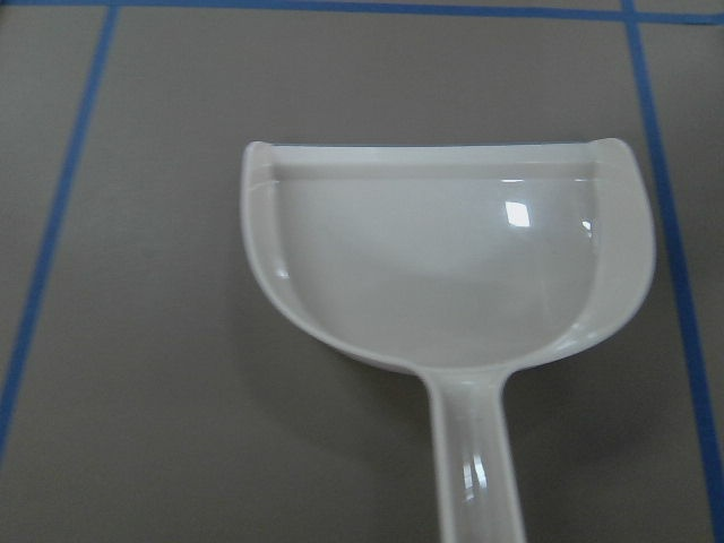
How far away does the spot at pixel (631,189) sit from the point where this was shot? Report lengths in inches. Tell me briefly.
Approximately 13.4 in.

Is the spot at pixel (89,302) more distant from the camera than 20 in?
nope

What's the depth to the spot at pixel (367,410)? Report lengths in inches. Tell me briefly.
Close to 11.9 in.

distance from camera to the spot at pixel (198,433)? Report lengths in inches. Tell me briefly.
Looks like 11.9 in.

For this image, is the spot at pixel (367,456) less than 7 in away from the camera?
nope

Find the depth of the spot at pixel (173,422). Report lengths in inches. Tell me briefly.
Approximately 12.0 in.

